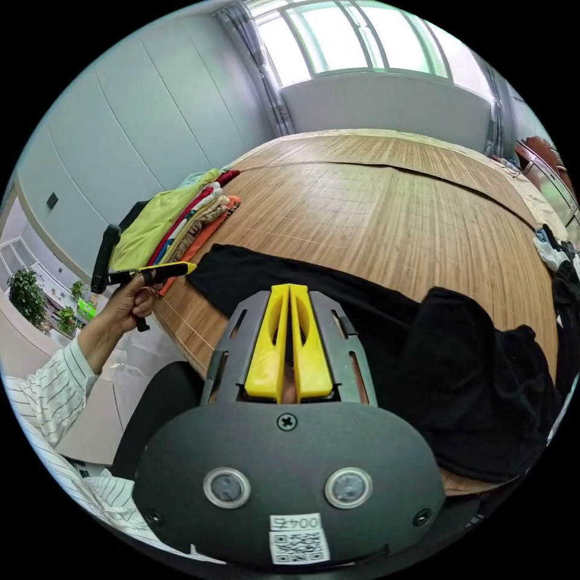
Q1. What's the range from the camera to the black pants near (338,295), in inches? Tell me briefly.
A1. The black pants near (338,295) is at a depth of 11.2 inches.

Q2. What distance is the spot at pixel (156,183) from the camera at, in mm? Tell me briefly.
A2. The range from the camera to the spot at pixel (156,183) is 1072 millimetres.

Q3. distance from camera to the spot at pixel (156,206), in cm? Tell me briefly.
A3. The z-distance from the camera to the spot at pixel (156,206) is 48.6 centimetres.

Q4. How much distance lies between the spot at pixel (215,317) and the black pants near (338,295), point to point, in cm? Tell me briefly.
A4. Going straight from the spot at pixel (215,317) to the black pants near (338,295) covers 24.7 centimetres.

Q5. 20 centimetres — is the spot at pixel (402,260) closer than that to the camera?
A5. no

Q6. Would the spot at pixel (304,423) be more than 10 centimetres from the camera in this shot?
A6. no

